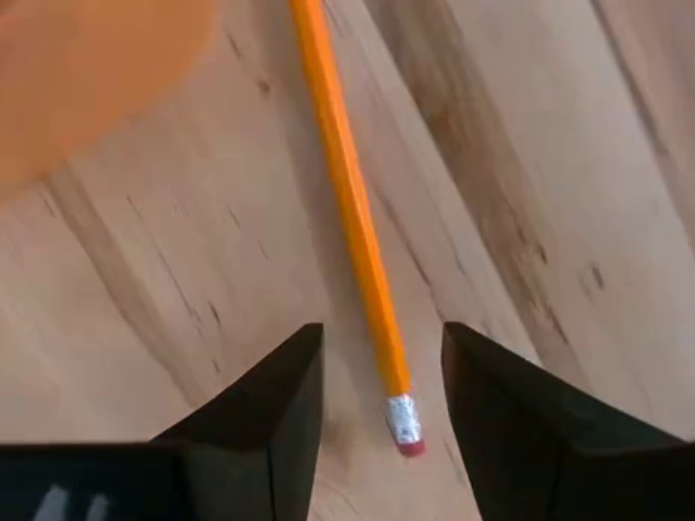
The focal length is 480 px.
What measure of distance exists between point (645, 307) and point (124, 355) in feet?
0.482

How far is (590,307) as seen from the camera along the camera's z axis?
0.127 metres

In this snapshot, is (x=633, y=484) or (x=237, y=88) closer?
(x=633, y=484)

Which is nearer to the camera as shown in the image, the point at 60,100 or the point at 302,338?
the point at 302,338

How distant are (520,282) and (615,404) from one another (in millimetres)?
44

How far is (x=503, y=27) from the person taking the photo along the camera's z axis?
0.114m

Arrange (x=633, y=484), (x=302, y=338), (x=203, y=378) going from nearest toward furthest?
1. (x=633, y=484)
2. (x=302, y=338)
3. (x=203, y=378)

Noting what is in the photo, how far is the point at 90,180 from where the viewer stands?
13.2cm

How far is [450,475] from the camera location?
0.465 ft

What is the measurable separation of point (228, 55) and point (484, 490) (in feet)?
0.370

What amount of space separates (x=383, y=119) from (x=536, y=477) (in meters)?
0.088

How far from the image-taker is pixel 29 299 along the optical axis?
143mm

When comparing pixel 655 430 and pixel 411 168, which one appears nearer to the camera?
pixel 655 430

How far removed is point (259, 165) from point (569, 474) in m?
0.099

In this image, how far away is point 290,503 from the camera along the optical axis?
0.069m

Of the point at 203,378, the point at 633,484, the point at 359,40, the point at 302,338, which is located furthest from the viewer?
the point at 203,378

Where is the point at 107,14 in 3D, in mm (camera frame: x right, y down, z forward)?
(-62, -63, 122)

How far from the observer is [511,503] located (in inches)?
2.87

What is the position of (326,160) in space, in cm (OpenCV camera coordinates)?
(-0.5, -2.6, 12.4)

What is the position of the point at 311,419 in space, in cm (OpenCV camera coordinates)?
(-0.6, 2.7, 8.3)

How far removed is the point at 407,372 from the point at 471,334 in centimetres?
3.7

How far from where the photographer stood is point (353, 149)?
0.119 m

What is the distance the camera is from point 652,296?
0.409ft
